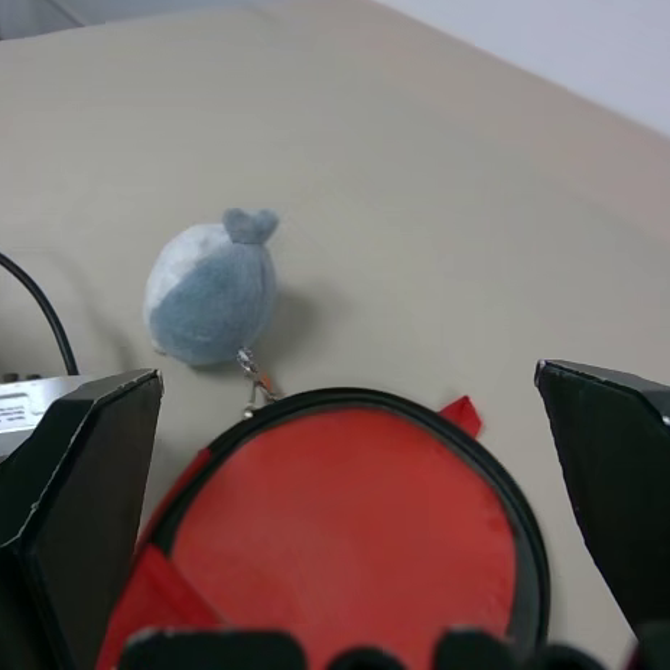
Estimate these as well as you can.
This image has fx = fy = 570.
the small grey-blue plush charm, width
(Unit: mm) 68 mm
